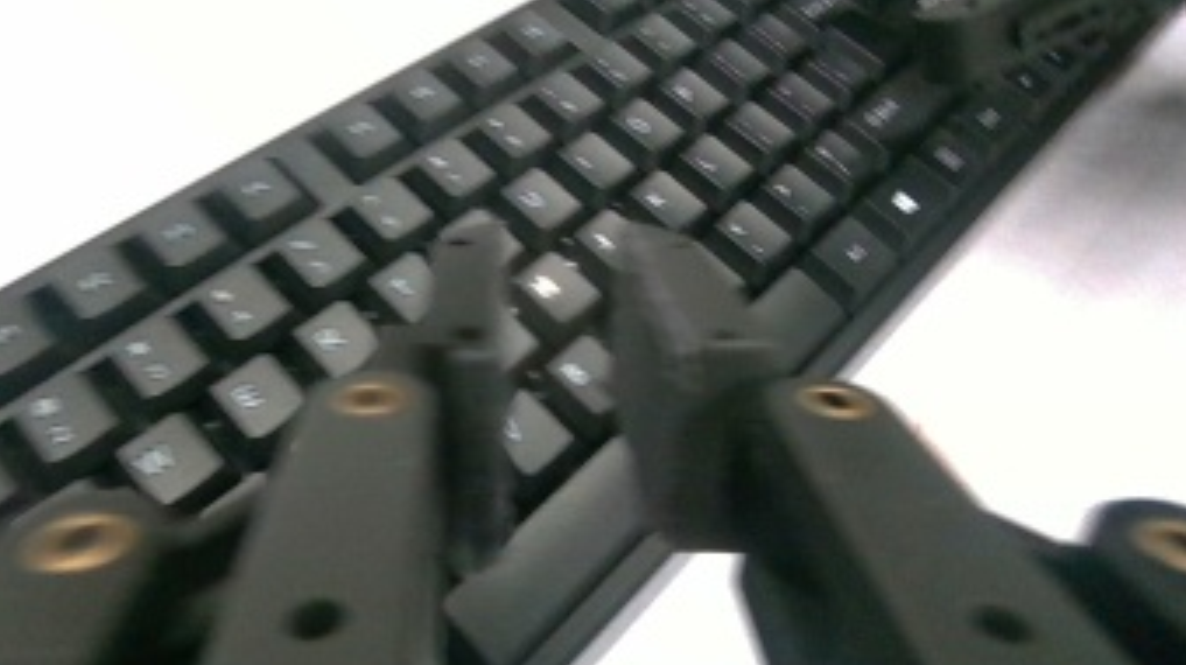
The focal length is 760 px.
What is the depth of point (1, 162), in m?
0.186
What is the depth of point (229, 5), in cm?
22.5
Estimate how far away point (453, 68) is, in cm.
18.9
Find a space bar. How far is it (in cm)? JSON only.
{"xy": [509, 603], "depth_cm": 13.1}
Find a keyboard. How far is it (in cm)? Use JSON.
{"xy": [694, 96], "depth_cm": 19.5}
